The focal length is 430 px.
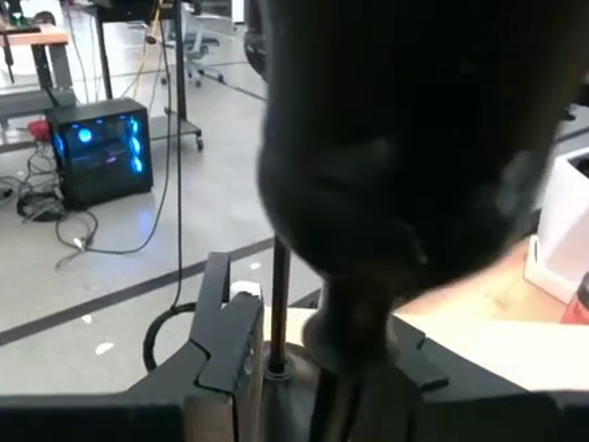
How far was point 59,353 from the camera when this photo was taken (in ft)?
4.482

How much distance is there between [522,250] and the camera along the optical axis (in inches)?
23.03

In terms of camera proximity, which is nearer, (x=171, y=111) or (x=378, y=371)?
(x=378, y=371)

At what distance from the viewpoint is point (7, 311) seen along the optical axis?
150.7 centimetres

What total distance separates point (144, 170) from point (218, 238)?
679mm

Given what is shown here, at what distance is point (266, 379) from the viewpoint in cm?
16.3

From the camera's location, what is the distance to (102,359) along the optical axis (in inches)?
53.63

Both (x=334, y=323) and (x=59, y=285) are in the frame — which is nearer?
(x=334, y=323)

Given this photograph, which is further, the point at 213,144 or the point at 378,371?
the point at 213,144

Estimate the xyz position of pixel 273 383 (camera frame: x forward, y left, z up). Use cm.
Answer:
(16.3, 0.8, -6.2)

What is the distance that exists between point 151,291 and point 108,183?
885mm

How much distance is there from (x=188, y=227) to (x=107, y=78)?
1.248 meters

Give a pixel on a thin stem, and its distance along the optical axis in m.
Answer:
(275, 311), 0.152 m

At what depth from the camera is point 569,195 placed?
1.544 feet

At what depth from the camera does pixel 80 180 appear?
84.95 inches

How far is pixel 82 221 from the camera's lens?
2087mm

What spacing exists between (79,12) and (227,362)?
3285 millimetres

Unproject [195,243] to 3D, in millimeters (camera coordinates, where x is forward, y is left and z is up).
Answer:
(2018, 472, -108)
